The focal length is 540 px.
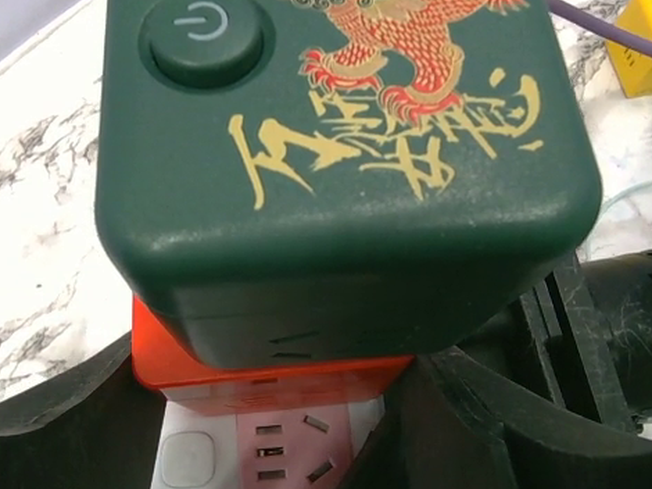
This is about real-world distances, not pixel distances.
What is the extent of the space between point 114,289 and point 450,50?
39.1cm

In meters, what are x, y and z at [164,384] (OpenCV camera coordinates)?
(-0.033, 0.028, 0.108)

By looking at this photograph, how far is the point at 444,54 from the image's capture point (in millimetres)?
62

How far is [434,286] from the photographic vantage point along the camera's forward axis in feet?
0.21

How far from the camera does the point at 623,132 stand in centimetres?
44.5

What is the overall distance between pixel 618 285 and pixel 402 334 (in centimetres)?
12.8

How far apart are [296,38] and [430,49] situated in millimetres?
15

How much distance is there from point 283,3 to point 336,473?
15.2 centimetres

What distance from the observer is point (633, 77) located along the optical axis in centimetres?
44.4

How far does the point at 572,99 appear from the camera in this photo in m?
0.06

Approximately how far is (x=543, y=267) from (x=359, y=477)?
0.346 ft

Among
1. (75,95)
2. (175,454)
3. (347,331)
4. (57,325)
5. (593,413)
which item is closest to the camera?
(347,331)

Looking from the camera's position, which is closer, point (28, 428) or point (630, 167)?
point (28, 428)

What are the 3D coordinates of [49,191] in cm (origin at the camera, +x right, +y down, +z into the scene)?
(-22.7, -4.4, 43.9)

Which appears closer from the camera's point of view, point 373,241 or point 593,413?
point 373,241

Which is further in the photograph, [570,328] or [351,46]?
[570,328]

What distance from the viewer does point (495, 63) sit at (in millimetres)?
62

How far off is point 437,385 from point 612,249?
36.4 cm

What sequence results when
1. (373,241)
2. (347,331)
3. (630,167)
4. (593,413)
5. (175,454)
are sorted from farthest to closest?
(630,167)
(175,454)
(593,413)
(347,331)
(373,241)

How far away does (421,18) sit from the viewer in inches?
2.52

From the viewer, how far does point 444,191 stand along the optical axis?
2.19 inches

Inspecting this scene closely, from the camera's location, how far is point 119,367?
0.344ft

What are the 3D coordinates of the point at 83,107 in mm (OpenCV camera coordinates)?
(-209, -118, 467)
